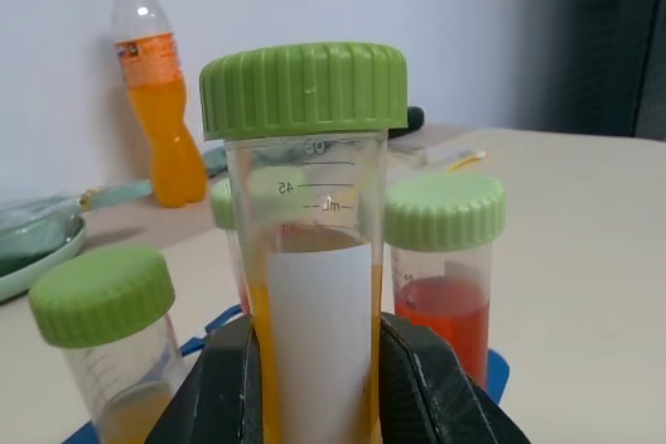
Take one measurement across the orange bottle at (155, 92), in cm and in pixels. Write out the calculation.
True size ~ 5.8 cm
Edges: (130, 99), (184, 86)
Apparent size = sqrt((184 - 130)**2 + (99 - 86)**2) = 56 px
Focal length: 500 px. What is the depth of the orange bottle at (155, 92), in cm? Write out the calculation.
Depth = focal length * true size / apparent size = 500 * 5.8 / 56 = 51.8 cm
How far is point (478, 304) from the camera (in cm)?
14.2
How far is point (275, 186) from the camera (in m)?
0.079
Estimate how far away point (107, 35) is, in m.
0.555
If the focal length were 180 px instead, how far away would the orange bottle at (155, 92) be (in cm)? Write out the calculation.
Depth = focal length * true size / apparent size = 180 * 5.8 / 56 = 18.6 cm
